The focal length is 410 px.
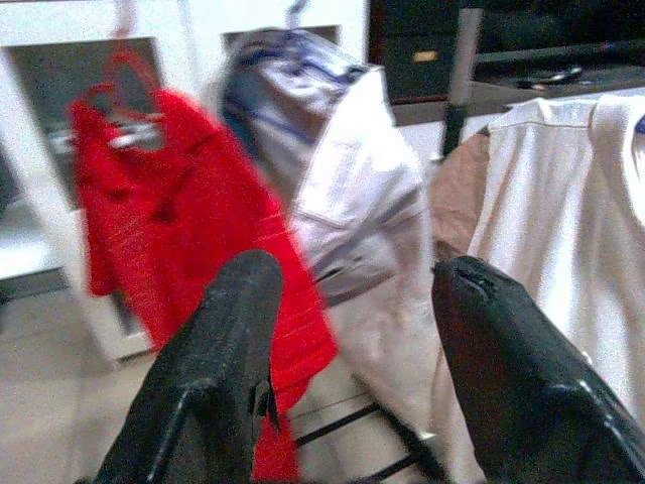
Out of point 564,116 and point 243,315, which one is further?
point 564,116

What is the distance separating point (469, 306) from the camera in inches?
3.14

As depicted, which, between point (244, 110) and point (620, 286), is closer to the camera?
point (620, 286)

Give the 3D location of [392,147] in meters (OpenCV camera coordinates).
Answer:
(0.059, -0.087, 0.353)

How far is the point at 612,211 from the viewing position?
0.303 m

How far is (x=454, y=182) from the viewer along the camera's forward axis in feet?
1.314

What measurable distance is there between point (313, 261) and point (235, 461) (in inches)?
12.06

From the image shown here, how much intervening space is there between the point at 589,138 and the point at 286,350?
297mm

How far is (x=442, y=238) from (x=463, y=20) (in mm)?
287

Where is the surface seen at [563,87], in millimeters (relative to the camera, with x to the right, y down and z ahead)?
(650, -437, 1094)

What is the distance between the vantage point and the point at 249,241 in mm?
330

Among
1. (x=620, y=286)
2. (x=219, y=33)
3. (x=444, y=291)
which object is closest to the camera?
(x=444, y=291)

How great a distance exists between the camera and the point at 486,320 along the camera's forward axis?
7.3 centimetres

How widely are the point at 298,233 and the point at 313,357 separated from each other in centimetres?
10.7

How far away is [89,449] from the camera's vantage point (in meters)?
0.846

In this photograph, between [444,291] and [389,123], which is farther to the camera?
[389,123]

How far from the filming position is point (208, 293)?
2.97 inches

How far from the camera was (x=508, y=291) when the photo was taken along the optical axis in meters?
0.075

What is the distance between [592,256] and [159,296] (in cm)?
41.5

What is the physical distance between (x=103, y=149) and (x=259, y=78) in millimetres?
177

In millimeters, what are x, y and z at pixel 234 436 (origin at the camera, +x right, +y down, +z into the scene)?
(-14, 30, 65)

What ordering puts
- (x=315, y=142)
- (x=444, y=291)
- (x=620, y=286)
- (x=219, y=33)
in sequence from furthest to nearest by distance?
(x=219, y=33) > (x=315, y=142) > (x=620, y=286) > (x=444, y=291)

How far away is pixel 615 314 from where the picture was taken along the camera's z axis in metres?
0.298
